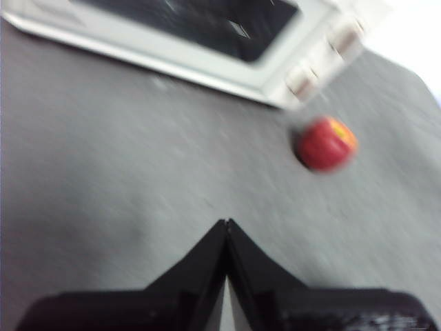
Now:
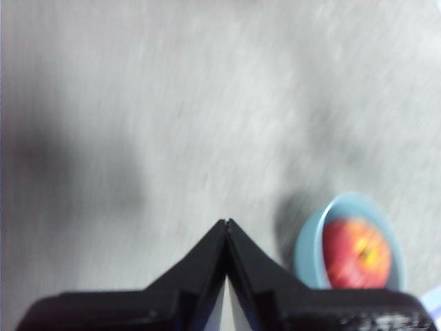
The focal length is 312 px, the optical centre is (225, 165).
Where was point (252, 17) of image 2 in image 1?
[273, 119]
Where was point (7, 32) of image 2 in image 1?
[71, 124]
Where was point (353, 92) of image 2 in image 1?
[368, 187]
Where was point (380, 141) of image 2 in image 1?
[398, 237]
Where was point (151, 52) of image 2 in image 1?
[187, 144]
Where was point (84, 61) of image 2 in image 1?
[130, 150]
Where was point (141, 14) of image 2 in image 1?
[181, 114]
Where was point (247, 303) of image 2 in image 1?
on the gripper
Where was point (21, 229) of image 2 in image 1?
hidden
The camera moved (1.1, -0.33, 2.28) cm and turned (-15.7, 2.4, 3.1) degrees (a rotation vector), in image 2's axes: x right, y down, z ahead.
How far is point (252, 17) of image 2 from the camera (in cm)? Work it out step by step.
In image 1: (273, 119)
Lens distortion: small
Corrected for the turn = (273, 119) rotated by (15.7, -2.4, -3.1) degrees = (258, 24)
Parallax in y = 24 - 17 = 7 px, too small to triangulate
Estimated depth ≈ 42.0 cm
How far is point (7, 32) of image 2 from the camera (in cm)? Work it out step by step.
In image 1: (71, 124)
Lens distortion: small
Corrected for the turn = (71, 124) rotated by (15.7, -2.4, -3.1) degrees = (37, 39)
Parallax in x = 37 - 7 = 30 px
Pixels from centre = 37 - 225 = -188 px
Depth = (focal length · move right - pixels from centre · move ahead) / parallax = (312 · 1.1 - (-188) · 2.28) / 30 = (343.2 - (-428.64)) / 30 = 771.84 / 30 = 25.7 cm
